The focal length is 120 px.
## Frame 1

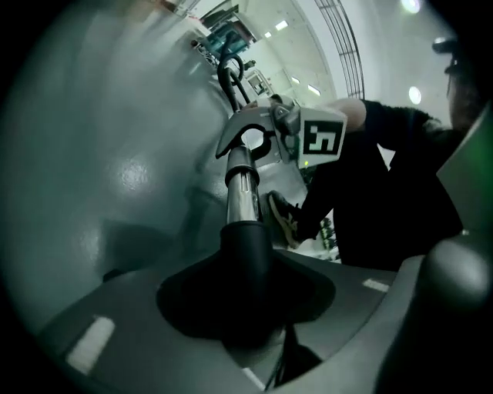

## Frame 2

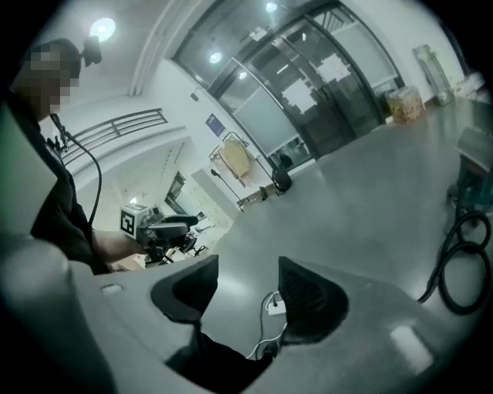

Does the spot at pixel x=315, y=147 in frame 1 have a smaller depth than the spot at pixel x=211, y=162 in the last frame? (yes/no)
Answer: Yes
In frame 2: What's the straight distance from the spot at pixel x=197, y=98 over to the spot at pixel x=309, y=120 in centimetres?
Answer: 229.1 cm
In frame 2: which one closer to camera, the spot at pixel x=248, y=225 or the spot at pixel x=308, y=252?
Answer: The spot at pixel x=308, y=252
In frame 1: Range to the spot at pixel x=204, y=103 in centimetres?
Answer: 35.4 cm
